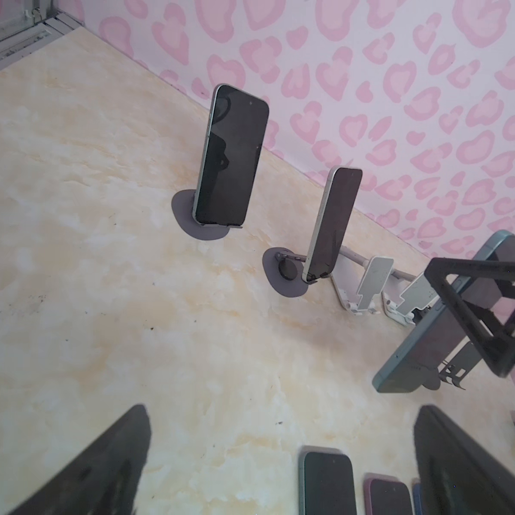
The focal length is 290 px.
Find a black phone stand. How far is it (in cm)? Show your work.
Location: (282, 263)
Edge pixels: (283, 248), (287, 297)
Size in pixels = sqrt((287 - 283)^2 + (297 - 248)^2) = 49 px
Physical size ≈ 7.1 cm
Depth = focal length * physical size / size in pixels = 290 * 7.1 / 49 = 42.0 cm
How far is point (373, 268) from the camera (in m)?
0.452
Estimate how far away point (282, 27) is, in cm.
48.5
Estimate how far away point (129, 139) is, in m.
0.406
